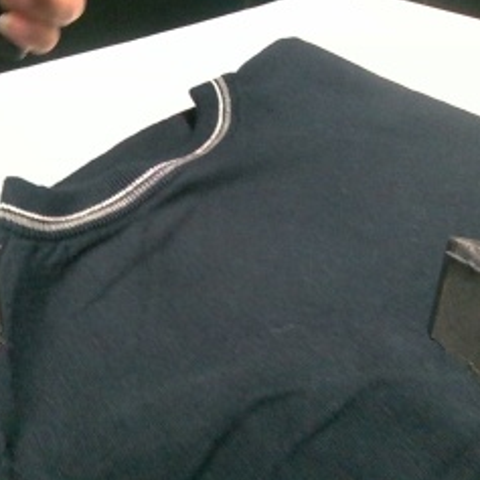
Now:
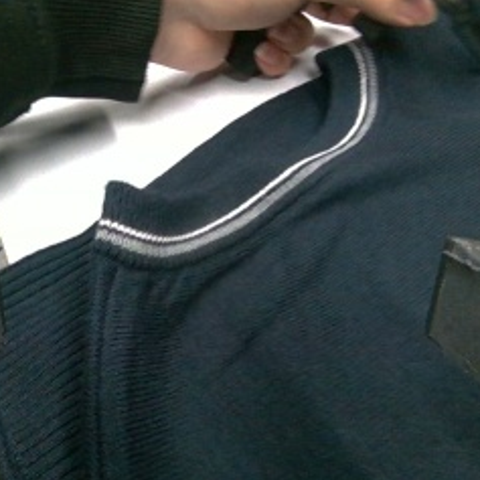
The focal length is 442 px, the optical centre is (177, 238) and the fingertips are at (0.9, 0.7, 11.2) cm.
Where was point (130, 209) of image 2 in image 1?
[22, 196]
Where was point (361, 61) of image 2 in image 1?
[219, 93]
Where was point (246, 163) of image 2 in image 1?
[121, 167]
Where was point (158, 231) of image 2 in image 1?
[44, 213]
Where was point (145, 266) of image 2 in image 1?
[32, 236]
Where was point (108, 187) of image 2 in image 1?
[6, 181]
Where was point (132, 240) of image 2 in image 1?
[23, 217]
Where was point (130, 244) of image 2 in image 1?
[21, 220]
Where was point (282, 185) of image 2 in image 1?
[145, 182]
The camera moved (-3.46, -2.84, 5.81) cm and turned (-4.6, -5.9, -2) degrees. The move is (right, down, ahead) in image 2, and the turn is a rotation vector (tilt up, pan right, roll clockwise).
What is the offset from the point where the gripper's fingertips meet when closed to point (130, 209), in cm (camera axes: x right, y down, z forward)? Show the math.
In image 1: (22, 196)
Lens distortion: small
Corrected for the turn = (22, 196) rotated by (4.6, 5.9, 2) degrees = (72, 157)
Shift in x = 72 - 130 = -58 px
Pixels from centre = 72 - 177 = -105 px
Depth = (focal length × move right - pixels from centre × move ahead) / shift = (442 × (-3.46) - (-105) × 5.81) / (-58) = (-1529.32 - (-610.05)) / (-58) = -919.27 / (-58) = 15.8 cm
Right of the camera = (x - centre x) × depth / focal length = (130 - 177) × 15.8 / 442 = -1.7 cm
Down from the camera = (y - centre y) × depth / focal length = (209 - 238) × 15.8 / 442 = -1.0 cm
Offset = (right, down, depth) - fingertips = (-1.7, -1.0, 15.8) - (0.9, 0.7, 11.2) = (-2.6, -1.7, 4.6) cm
Would closing now pinch that exact spot? no
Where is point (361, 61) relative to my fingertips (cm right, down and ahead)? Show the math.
In image 1: (219, 93)
Lens distortion: small
Corrected for the turn = (219, 93) rotated by (4.6, 5.9, 2) degrees = (274, 52)
Shift in x = 274 - 361 = -87 px
Pixels from centre = 274 - 177 = 97 px
Depth = (focal length × move right - pixels from centre × move ahead) / shift = (442 × (-3.46) - 97 × 5.81) / (-87) = (-1529.32 - 563.57) / (-87) = -2092.89 / (-87) = 24.1 cm
Right of the camera = (x - centre x) × depth / focal length = (361 - 177) × 24.1 / 442 = 10.0 cm
Down from the camera = (y - centre y) × depth / focal length = (61 - 238) × 24.1 / 442 = -9.7 cm
Offset = (right, down, depth) - fingertips = (10.0, -9.7, 24.1) - (0.9, 0.7, 11.2) = (9.1, -10.4, 12.9) cm
Would closing now pinch that exact spot? no
